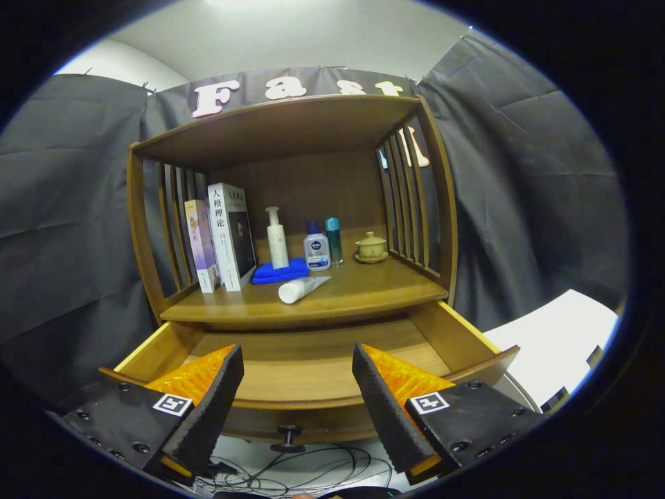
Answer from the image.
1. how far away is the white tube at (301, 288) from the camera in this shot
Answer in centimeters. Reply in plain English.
Relative to the camera, the white tube at (301, 288) sits at a depth of 37.9 centimetres.
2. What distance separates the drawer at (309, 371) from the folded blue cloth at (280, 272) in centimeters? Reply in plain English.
In the real scene, the drawer at (309, 371) and the folded blue cloth at (280, 272) are separated by 26.8 centimetres, point to point.
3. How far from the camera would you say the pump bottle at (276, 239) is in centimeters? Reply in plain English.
The estimated depth of the pump bottle at (276, 239) from the camera is 55.6 centimetres.
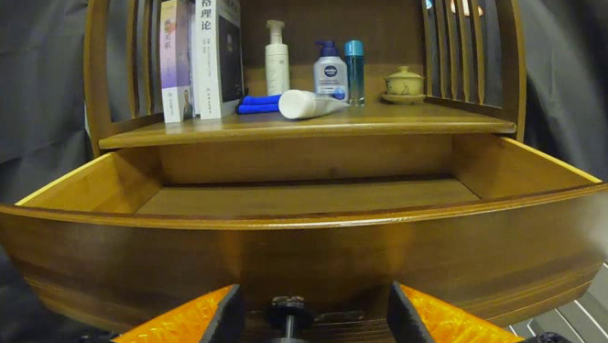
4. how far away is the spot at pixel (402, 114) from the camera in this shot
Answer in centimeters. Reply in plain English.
Relative to the camera, the spot at pixel (402, 114) sits at a depth of 38.0 centimetres.
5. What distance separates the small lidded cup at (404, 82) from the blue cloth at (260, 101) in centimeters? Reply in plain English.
In the real scene, the small lidded cup at (404, 82) and the blue cloth at (260, 101) are separated by 26.4 centimetres, point to point.
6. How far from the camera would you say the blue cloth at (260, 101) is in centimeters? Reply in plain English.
The estimated depth of the blue cloth at (260, 101) from the camera is 48.4 centimetres.
